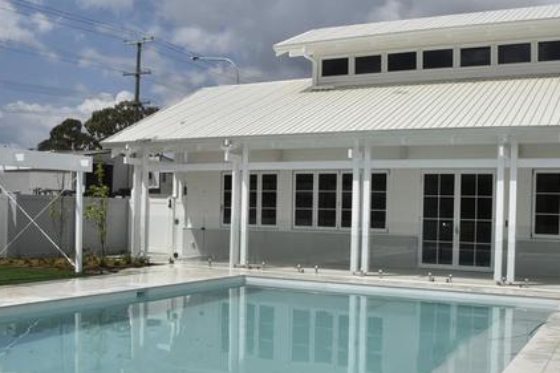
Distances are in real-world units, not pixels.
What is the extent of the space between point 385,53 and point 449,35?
193cm

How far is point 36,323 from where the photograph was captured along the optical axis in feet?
34.1

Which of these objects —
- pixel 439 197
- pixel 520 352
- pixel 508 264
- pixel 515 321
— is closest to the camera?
pixel 520 352

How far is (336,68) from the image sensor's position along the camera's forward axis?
65.7ft

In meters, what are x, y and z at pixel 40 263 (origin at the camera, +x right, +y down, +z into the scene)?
(-5.53, 1.77, 16.18)

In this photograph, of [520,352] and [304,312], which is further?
[304,312]

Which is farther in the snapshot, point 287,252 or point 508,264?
point 287,252

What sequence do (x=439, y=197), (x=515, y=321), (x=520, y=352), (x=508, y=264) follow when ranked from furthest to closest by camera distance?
(x=439, y=197)
(x=508, y=264)
(x=515, y=321)
(x=520, y=352)

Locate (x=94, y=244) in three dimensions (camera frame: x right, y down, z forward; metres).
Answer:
(-5.29, 1.67, 20.10)

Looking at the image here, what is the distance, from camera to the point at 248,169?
16.4 metres

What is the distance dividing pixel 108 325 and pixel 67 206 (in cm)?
891

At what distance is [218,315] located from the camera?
11.8m

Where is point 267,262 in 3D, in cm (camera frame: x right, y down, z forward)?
(-30, 182, 1699)

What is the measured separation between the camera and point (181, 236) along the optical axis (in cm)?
1894

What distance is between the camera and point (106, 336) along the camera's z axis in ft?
32.0

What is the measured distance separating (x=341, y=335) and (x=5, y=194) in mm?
10386

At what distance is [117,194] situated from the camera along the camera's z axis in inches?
1188

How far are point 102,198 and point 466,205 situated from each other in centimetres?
897

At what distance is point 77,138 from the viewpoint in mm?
56000

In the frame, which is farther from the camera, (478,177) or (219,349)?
(478,177)

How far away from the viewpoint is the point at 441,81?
722 inches

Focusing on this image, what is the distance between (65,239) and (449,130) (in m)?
10.6

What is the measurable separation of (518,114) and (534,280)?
333cm
